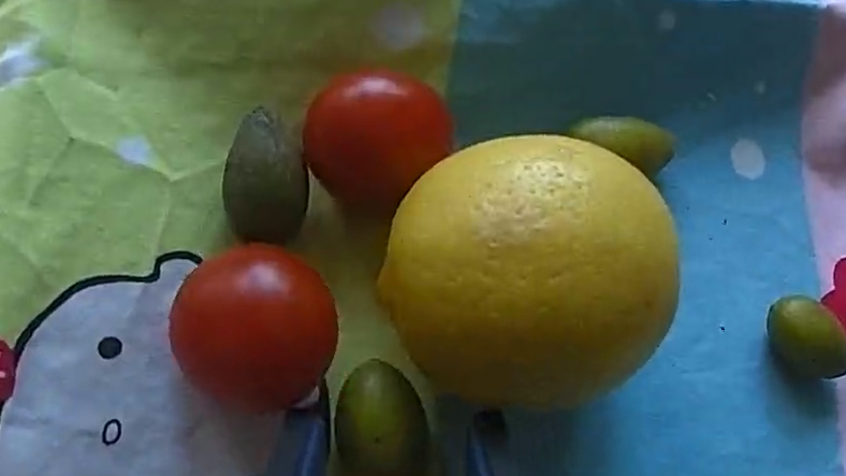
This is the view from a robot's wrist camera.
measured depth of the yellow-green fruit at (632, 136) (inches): 6.1
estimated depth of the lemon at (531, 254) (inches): 4.2
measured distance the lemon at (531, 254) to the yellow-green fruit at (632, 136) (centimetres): 6.8
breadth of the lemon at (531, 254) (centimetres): 5.4
